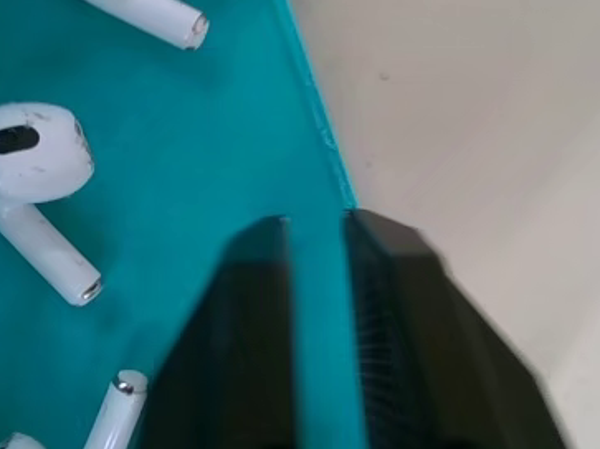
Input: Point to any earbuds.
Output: (x=28, y=170)
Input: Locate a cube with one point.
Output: not in frame
